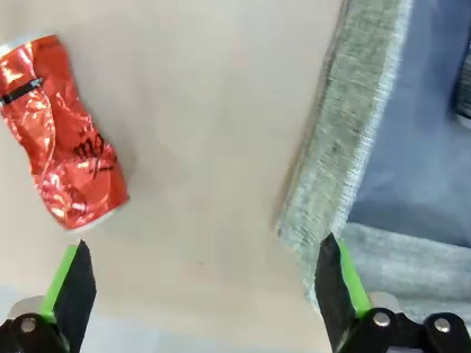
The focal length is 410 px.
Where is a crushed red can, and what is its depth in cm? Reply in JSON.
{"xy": [77, 171], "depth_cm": 25.1}
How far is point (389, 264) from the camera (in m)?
0.29
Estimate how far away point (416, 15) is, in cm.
24.4
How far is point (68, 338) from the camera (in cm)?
10.1
